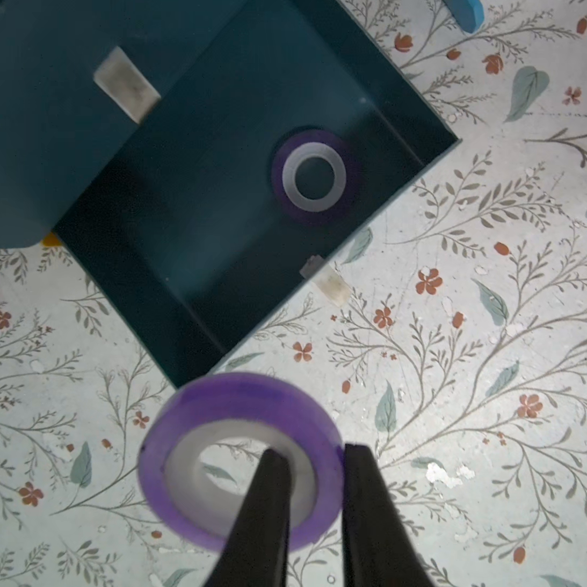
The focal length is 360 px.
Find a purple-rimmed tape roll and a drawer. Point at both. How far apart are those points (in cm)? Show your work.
Purple-rimmed tape roll: pixel (316, 142), depth ~ 22.7 cm
Drawer: pixel (183, 236), depth ~ 24.2 cm
Gap across the image ~ 10.4 cm
Depth gap = 24.2 - 22.7 = 1.5 cm
Distance = sqrt(gap across the image**2 + depth gap**2) = sqrt(10.4**2 + 1.5**2) = 10.5 cm
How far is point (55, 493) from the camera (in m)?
0.270
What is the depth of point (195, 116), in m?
0.236
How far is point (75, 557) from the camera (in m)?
0.271
